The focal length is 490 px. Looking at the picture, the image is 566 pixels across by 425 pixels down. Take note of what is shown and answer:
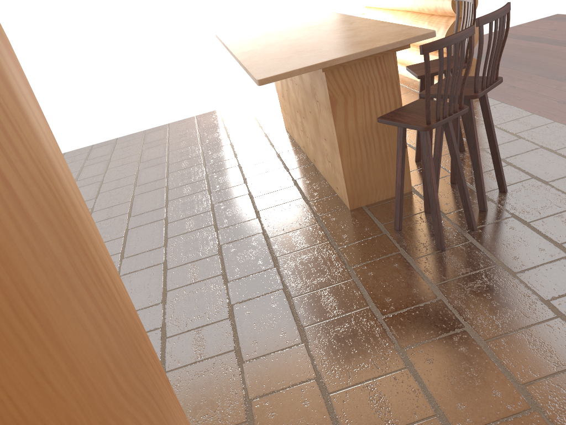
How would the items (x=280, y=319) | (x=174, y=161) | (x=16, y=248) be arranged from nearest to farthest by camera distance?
(x=16, y=248) < (x=280, y=319) < (x=174, y=161)

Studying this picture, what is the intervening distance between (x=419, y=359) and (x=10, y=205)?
7.35 feet

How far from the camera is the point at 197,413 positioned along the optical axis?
246 cm

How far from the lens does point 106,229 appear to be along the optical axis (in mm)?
4682

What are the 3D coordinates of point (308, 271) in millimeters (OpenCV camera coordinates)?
(174, 399, 3320)

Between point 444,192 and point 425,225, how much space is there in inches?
19.4

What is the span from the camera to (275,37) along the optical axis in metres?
4.45

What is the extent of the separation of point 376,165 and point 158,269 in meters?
1.87

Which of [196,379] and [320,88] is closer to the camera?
[196,379]

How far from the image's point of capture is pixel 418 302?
2801 mm

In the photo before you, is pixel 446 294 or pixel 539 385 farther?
pixel 446 294

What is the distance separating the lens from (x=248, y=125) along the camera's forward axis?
21.7ft

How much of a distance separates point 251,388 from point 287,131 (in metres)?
4.01

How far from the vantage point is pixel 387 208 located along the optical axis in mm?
3826

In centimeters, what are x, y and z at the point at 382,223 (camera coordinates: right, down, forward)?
(74, 8, 365)

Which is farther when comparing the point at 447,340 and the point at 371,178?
the point at 371,178

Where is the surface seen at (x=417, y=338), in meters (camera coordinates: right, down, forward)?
(0.70, 0.66, 2.57)

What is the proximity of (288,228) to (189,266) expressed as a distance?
2.71 ft

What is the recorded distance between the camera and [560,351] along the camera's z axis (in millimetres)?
2293

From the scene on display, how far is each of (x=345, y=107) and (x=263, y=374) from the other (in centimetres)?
198

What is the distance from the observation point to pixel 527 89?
5423 millimetres

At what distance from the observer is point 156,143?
690cm

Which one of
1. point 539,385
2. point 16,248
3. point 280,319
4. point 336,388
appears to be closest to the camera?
point 16,248
